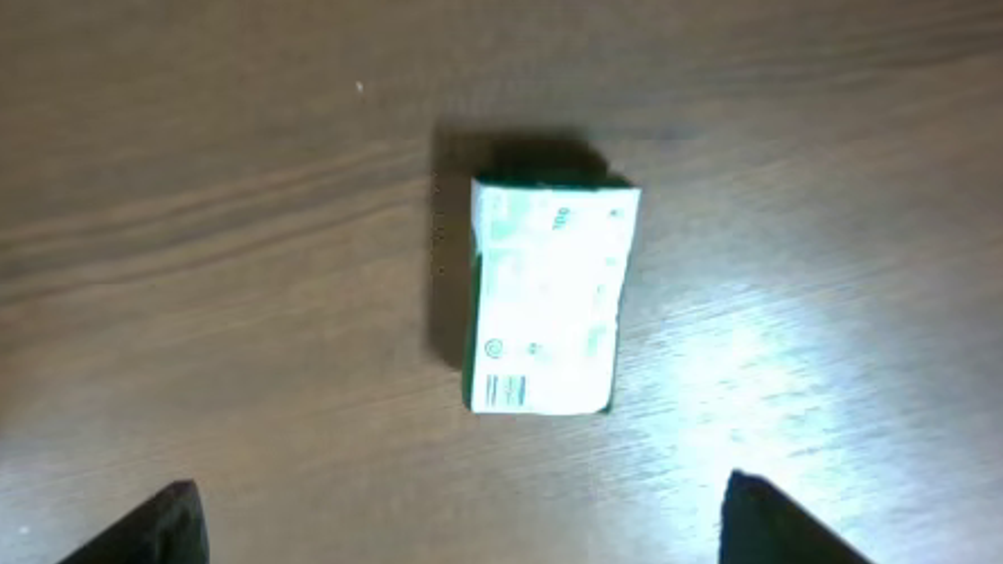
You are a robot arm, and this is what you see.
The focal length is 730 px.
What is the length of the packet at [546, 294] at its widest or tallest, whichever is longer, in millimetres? 85
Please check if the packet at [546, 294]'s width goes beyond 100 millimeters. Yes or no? No
